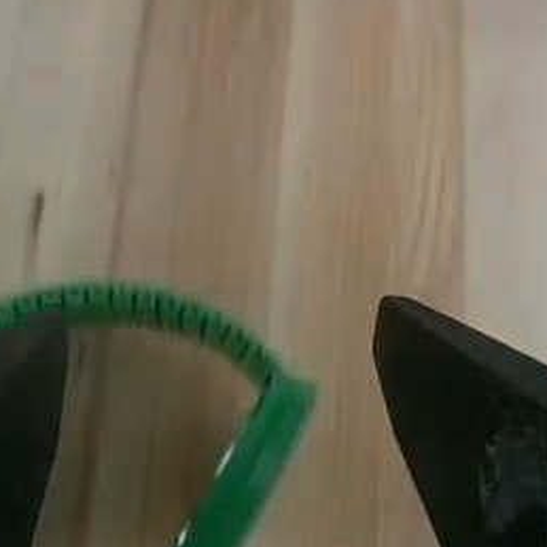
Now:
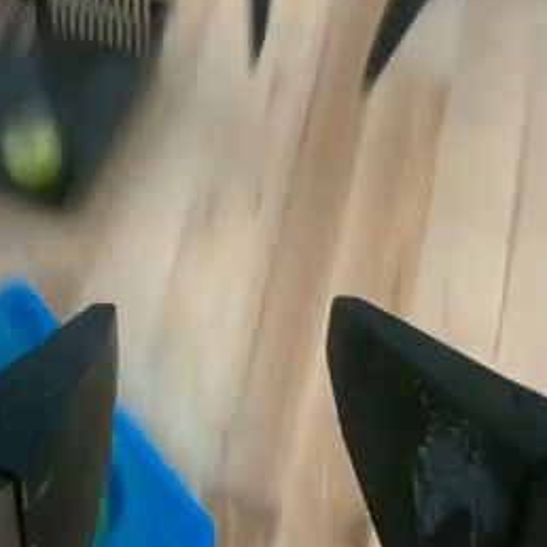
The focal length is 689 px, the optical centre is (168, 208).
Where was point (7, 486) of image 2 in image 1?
on the gripper
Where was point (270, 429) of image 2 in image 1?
out of view
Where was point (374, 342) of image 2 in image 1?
on the gripper
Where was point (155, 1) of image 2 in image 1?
out of view
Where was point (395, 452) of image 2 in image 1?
on the gripper
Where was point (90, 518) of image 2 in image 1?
on the gripper
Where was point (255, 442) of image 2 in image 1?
out of view
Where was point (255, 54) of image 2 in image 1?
out of view
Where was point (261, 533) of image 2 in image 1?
out of view
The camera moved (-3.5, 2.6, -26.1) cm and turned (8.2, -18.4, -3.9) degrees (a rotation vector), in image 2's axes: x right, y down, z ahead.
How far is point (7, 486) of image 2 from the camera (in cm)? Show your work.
In image 1: it moves with the camera, so can't triangulate
Estimated depth ≈ 5.5 cm
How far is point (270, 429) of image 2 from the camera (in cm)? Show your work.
In image 1: out of view, so can't triangulate
Estimated depth ≈ 35.0 cm
